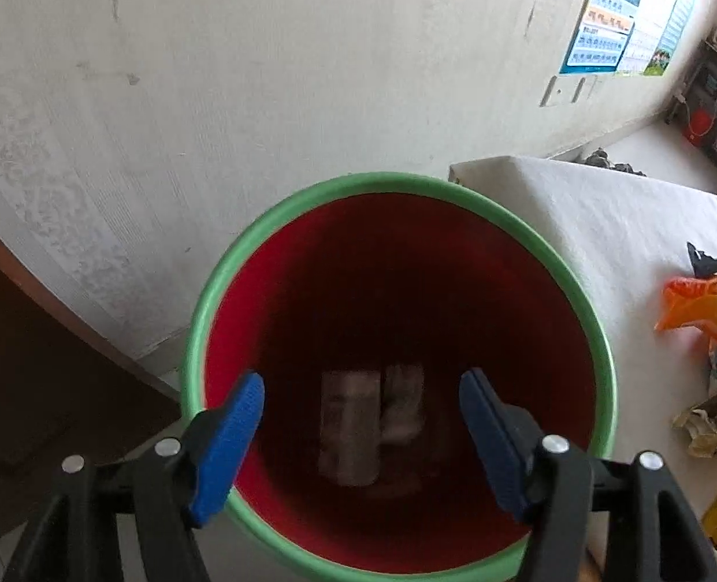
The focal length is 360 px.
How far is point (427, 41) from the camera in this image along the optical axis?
0.38m

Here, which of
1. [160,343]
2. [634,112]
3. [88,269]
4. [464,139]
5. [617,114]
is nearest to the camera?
[88,269]

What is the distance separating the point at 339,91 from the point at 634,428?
1.469 ft

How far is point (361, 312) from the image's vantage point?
0.32 m

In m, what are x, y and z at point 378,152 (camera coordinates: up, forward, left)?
(0.210, 0.511, -0.030)

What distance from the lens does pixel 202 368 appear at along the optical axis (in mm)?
173

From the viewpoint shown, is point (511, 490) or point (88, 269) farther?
point (88, 269)

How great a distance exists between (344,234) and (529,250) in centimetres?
12.9

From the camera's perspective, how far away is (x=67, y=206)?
0.898 ft

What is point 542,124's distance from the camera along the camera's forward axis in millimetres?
725

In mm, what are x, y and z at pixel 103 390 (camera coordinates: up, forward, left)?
(-130, 360, 329)

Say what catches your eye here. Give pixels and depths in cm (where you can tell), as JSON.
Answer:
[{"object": "carton", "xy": [349, 436]}, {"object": "crumpled cup", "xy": [401, 403]}, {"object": "cloth-covered worktop", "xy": [626, 222], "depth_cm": 27.3}]

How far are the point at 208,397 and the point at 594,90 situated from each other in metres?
1.13

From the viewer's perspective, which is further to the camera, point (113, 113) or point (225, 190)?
point (225, 190)

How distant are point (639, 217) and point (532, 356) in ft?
0.70

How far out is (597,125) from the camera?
3.045ft

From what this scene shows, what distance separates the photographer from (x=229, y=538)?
0.45 metres

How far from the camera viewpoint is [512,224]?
8.46 inches
